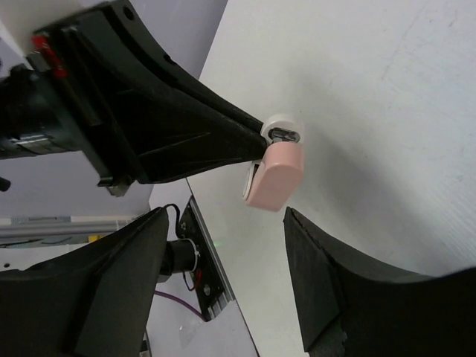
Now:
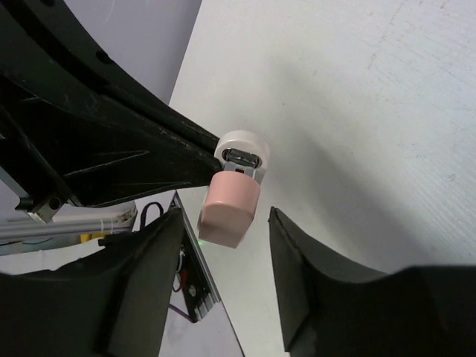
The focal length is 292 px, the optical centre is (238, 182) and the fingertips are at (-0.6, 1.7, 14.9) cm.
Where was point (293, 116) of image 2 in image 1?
[310, 123]
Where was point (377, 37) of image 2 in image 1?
[390, 51]
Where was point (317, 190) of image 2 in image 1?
[334, 191]
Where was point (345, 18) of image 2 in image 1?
[361, 34]
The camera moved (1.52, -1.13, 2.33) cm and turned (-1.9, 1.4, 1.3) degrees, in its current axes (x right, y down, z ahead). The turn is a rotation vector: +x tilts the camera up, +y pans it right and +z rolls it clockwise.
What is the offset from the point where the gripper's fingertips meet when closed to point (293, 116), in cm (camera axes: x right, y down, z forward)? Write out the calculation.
Same point in image 1: (310, 123)
Lens distortion: small
Corrected for the turn = (310, 123) rotated by (1.9, -1.4, -1.3) degrees = (302, 112)
Parallax in x = 302 - 293 = 9 px, too small to triangulate
Depth by eye ~ 33.3 cm
Right of the camera = (x - centre x) * depth / focal length = (293 - 238) * 33.3 / 292 = 6.3 cm
Down from the camera = (y - centre y) * depth / focal length = (116 - 182) * 33.3 / 292 = -7.5 cm
From the fingertips = (right, down, depth) - fingertips = (6.3, -7.5, 33.3) - (-0.6, 1.7, 14.9) = (6.9, -9.2, 18.4) cm
Between the fingers? no
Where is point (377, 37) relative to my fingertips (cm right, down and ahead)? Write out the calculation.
Same point in image 1: (390, 51)
Lens distortion: small
Corrected for the turn = (390, 51) rotated by (1.9, -1.4, -1.3) degrees = (380, 38)
Parallax in x = 380 - 377 = 3 px, too small to triangulate
Depth by eye ~ 25.2 cm
Right of the camera ~ 12.2 cm
Down from the camera ~ -12.7 cm
From the fingertips = (right, down, depth) - fingertips = (12.2, -12.7, 25.2) - (-0.6, 1.7, 14.9) = (12.8, -14.4, 10.3) cm
Between the fingers? no
